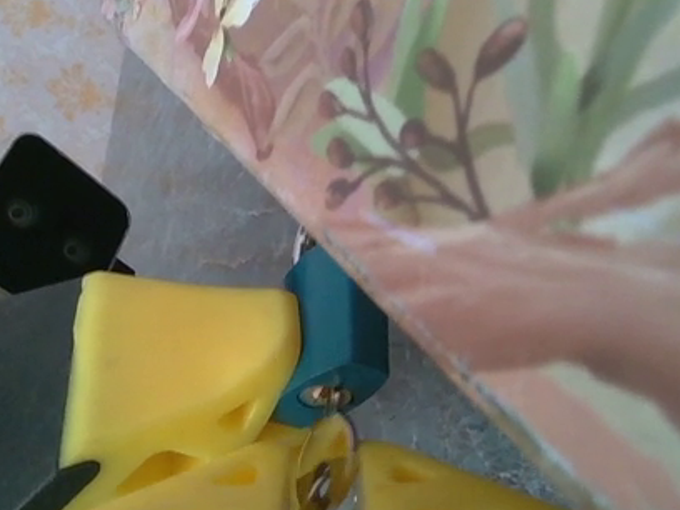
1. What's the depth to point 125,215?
About 192 mm.
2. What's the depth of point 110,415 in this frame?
Depth: 91 mm.
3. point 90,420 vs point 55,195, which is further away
I think point 55,195.
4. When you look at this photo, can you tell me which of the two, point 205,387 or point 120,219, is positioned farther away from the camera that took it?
Farther: point 120,219
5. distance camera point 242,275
288 mm from the camera.
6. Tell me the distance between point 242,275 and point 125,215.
Looks like 100 mm.
